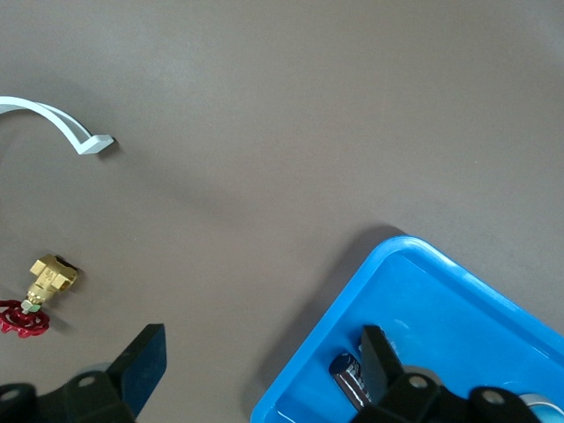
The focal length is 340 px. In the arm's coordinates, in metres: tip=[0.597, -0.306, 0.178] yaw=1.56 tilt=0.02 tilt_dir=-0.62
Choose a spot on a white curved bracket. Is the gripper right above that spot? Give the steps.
White curved bracket: pixel (86, 143)
Going straight down, the gripper lands at: (277, 257)
Gap right in the image: about -0.171 m
Gap up in the image: about 0.114 m
Image right, in the arm's axes = (cos(yaw), sin(yaw)) = (cos(1.56), sin(1.56)) = (0.011, 1.000)
Image up, in the arm's axes = (-sin(yaw), cos(yaw)) = (-1.000, 0.011)
Move = gap right * image right + gap up * image up = -0.171 * (0.011, 1.000) + 0.114 * (-1.000, 0.011) = (-0.116, -0.170) m
Goal = tip + move = (0.597, -0.306) + (-0.116, -0.170) = (0.481, -0.476) m
Distance to move = sqrt((-0.116)^2 + (-0.170)^2) = 0.206 m
Lined up (within 0.02 m)? 0.206 >= 0.02, so no
